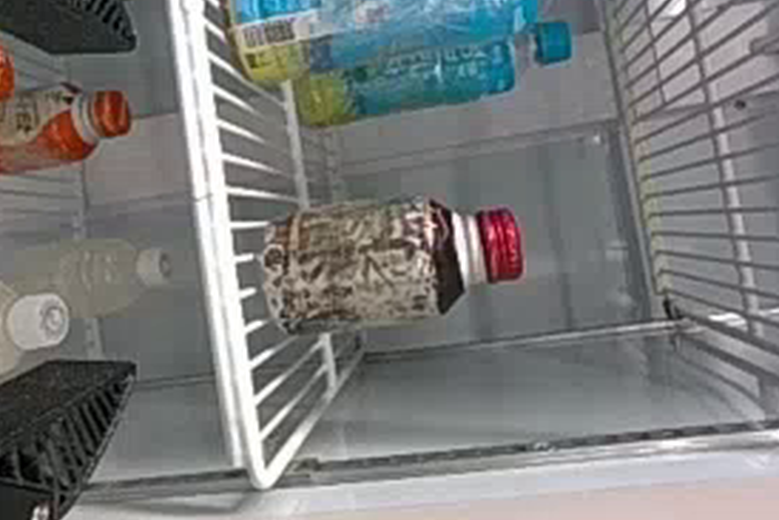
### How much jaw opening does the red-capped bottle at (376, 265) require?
approx. 6.1 centimeters

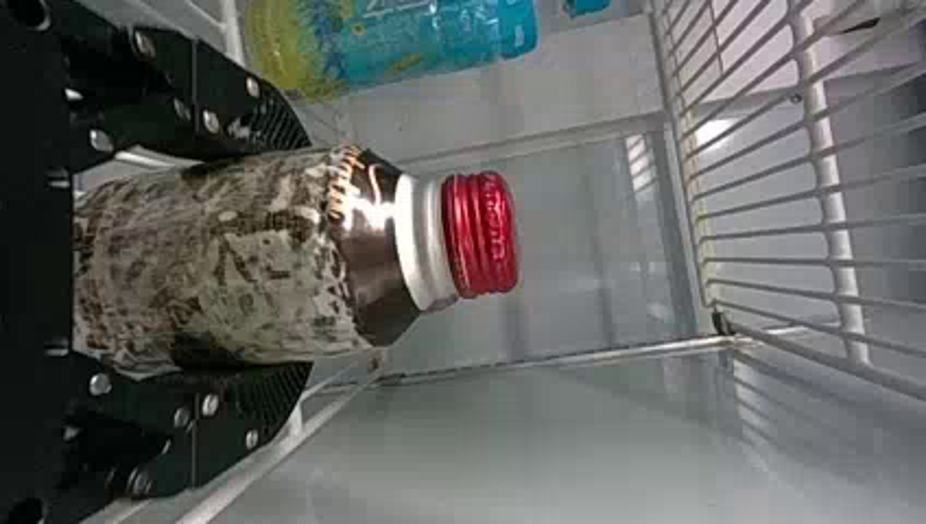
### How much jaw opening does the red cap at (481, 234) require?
approx. 2.0 centimeters

